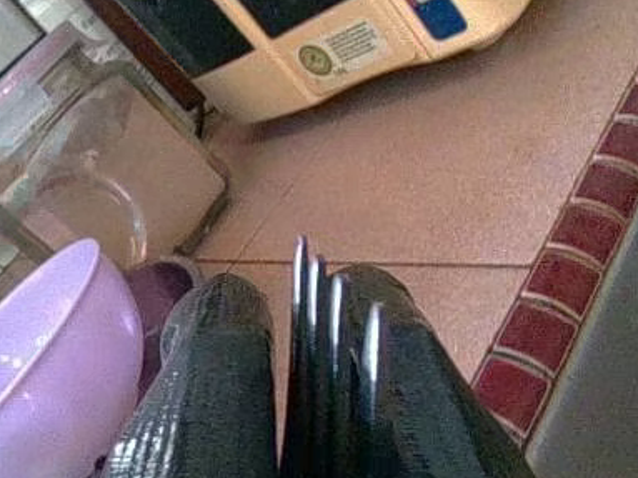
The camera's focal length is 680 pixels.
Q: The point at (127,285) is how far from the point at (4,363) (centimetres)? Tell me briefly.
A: Roughly 10.7 cm.
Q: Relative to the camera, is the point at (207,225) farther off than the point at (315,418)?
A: yes
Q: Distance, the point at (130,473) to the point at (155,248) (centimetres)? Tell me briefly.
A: Looks like 33.2 cm.
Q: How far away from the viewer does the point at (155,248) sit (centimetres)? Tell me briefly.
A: Roughly 38.0 cm.
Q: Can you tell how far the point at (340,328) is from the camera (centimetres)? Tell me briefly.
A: About 7.4 cm.
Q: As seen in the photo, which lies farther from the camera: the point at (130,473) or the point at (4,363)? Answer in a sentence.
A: The point at (4,363), it's more distant.
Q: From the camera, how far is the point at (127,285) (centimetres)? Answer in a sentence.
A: The depth is 29.5 cm.
